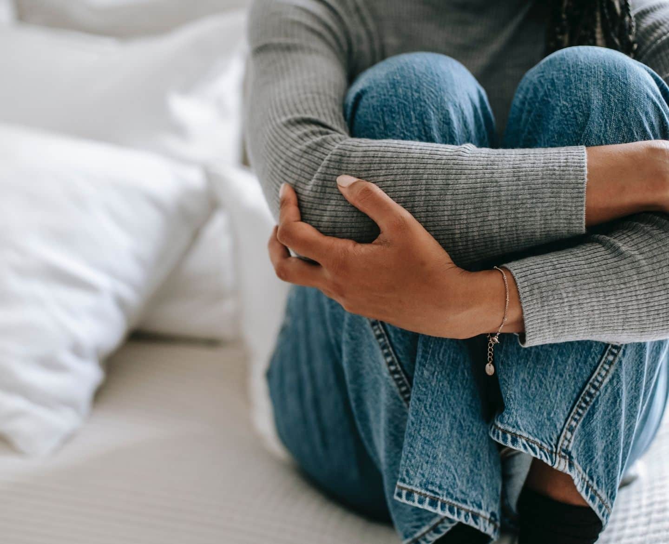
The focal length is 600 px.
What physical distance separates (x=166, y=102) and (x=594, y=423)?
2.52ft

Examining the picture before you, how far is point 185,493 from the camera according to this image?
0.69 m

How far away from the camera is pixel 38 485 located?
71 cm

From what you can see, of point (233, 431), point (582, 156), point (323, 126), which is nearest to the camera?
point (582, 156)

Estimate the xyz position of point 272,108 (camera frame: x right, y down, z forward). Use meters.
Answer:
(-0.06, -0.17, 0.61)

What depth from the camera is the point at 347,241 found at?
0.51m

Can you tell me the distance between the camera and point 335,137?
1.80 ft

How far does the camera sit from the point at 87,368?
2.70ft

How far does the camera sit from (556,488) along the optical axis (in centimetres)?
55

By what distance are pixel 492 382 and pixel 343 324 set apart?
163 mm

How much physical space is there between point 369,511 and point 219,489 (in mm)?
177

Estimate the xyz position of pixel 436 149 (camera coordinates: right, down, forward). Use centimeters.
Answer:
(9, -10, 51)

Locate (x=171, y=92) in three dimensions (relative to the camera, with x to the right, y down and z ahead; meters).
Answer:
(-0.26, -0.29, 0.95)

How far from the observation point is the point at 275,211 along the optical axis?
0.60 meters

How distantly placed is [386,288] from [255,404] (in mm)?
413

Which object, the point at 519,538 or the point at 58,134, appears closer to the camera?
the point at 519,538

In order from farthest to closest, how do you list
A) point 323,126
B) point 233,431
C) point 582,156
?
point 233,431
point 323,126
point 582,156

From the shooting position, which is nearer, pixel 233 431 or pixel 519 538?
pixel 519 538

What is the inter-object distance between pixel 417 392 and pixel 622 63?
1.12 feet

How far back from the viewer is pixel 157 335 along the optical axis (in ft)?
3.31

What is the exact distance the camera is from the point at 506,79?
0.72 metres

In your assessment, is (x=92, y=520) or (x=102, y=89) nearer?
(x=92, y=520)

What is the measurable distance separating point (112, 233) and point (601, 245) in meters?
0.63
